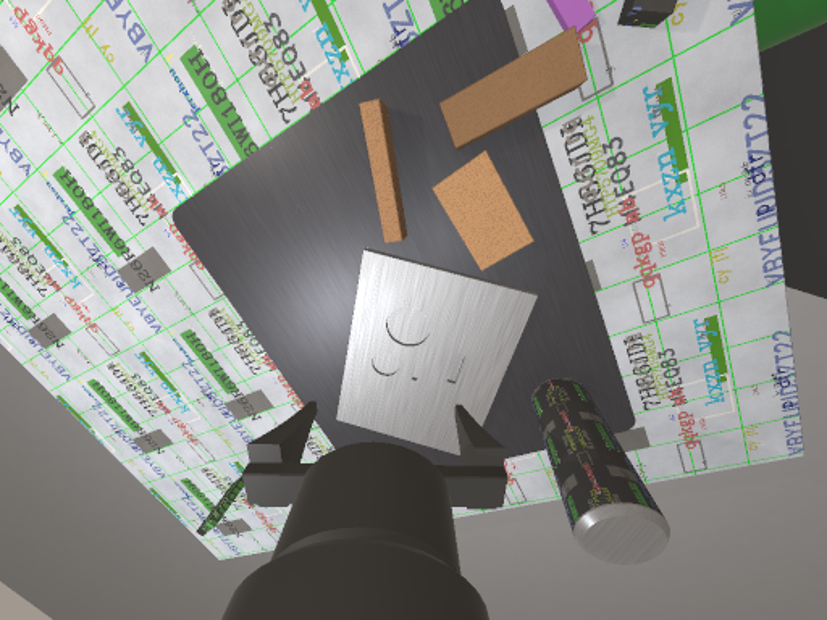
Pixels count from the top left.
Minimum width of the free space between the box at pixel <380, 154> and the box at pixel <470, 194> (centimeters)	2.7
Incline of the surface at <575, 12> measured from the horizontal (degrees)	0
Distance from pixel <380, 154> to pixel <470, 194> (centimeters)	7.2
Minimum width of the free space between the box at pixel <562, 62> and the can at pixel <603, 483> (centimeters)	22.2
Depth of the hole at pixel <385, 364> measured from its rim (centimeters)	0.4
